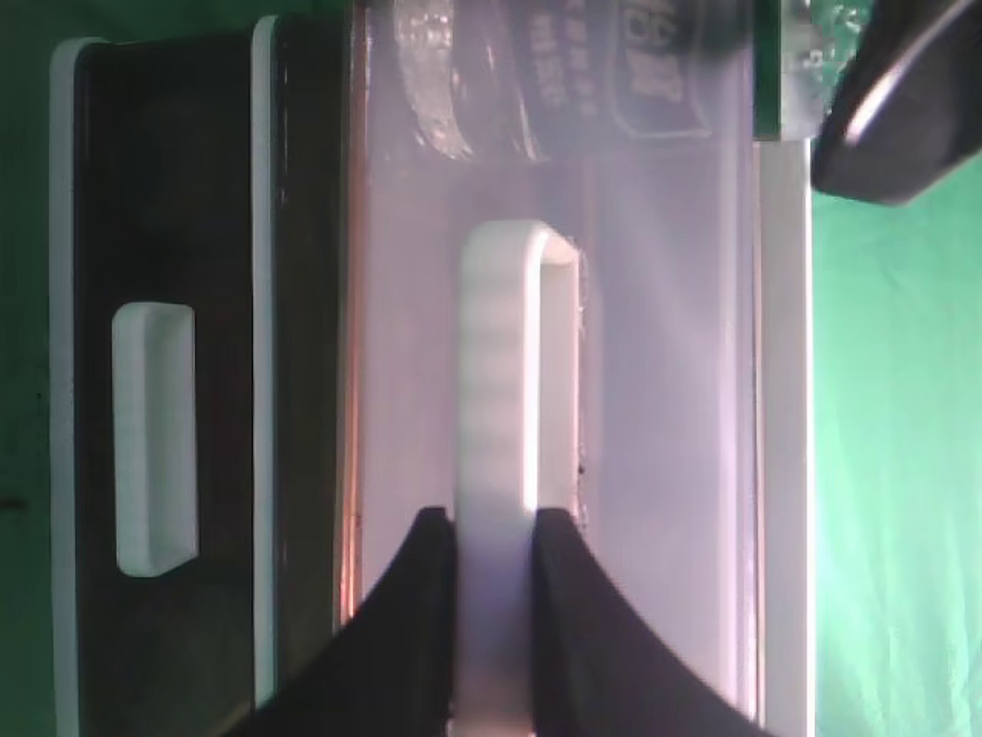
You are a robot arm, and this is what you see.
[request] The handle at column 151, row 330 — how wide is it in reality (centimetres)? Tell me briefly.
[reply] The handle at column 151, row 330: about 3.0 centimetres.
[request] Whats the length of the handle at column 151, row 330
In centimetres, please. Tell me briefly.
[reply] Probably 9.7 centimetres.
